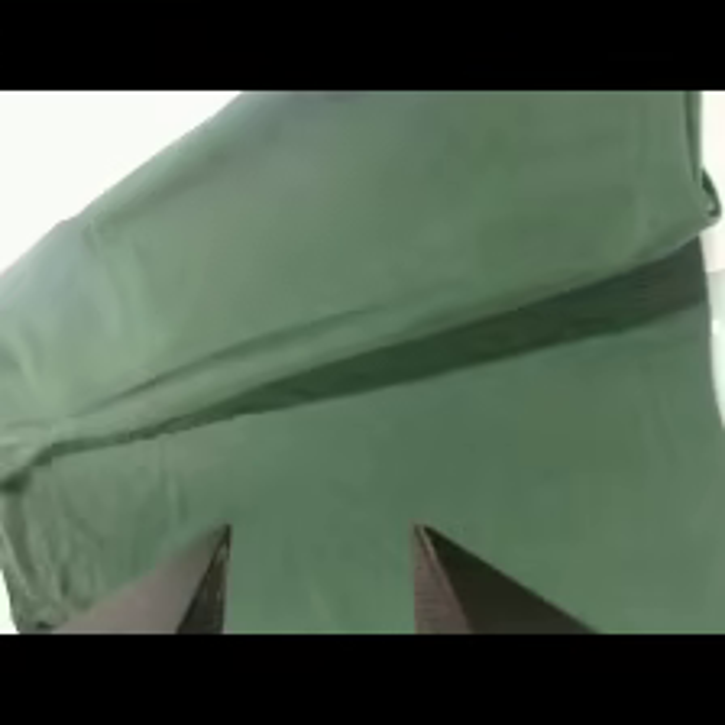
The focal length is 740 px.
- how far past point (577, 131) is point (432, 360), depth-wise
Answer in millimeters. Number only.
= 56
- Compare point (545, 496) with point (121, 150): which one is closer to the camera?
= point (545, 496)
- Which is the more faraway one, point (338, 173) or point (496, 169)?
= point (338, 173)
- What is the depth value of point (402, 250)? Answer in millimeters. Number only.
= 314
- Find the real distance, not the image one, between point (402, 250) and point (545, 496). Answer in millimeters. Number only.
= 117
